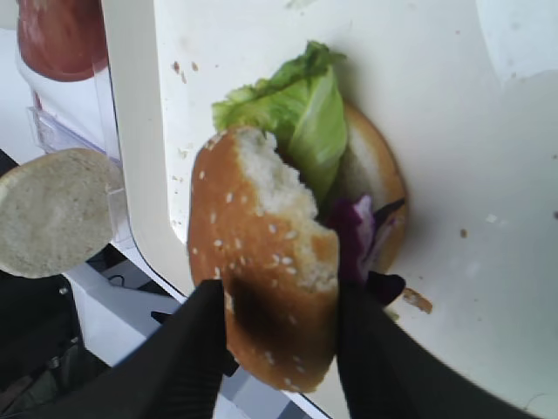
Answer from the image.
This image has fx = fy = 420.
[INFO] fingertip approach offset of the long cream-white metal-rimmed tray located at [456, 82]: 4 cm
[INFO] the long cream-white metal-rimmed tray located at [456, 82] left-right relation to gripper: Right
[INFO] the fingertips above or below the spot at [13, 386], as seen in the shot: Above
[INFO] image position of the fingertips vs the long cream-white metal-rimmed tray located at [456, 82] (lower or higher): Lower
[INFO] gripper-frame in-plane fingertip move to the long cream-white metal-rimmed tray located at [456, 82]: 5 cm to the right; 6 cm up
